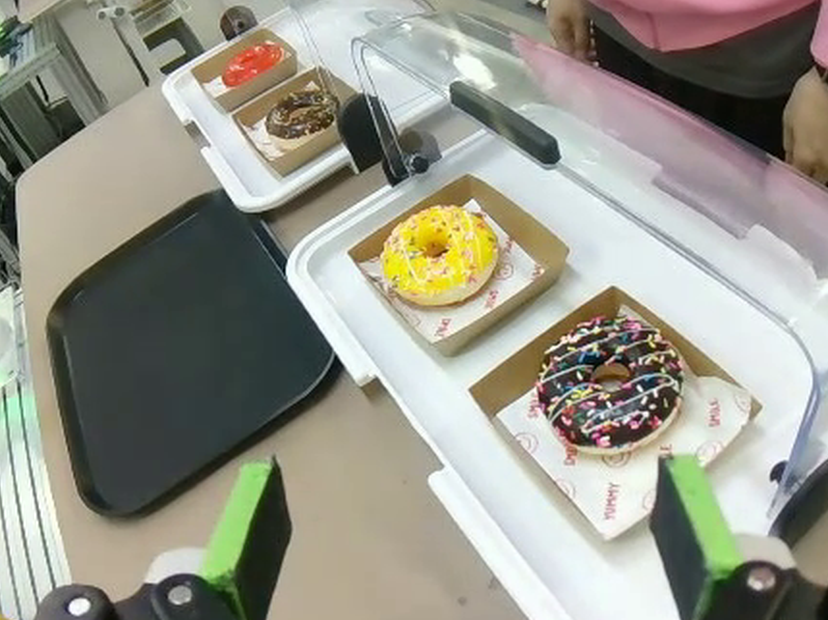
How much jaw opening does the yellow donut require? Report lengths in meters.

0.092 m

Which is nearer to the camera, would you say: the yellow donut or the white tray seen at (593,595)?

the white tray

